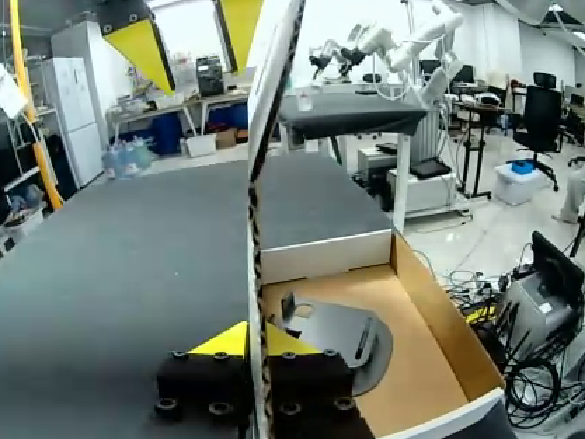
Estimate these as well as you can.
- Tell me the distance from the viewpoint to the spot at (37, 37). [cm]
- 266.1 centimeters
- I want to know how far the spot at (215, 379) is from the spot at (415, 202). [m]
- 1.842 meters
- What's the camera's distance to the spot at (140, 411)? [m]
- 0.160 meters
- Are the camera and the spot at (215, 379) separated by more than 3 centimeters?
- Yes
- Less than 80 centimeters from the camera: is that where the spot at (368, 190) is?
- No
